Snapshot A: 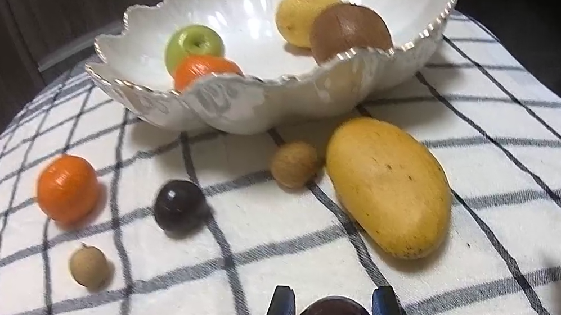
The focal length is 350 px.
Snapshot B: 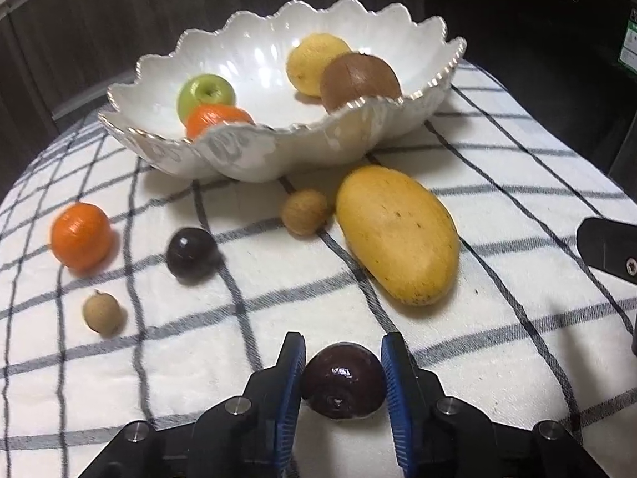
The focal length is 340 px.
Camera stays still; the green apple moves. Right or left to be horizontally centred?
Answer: right
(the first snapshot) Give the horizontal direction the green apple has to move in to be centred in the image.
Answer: right
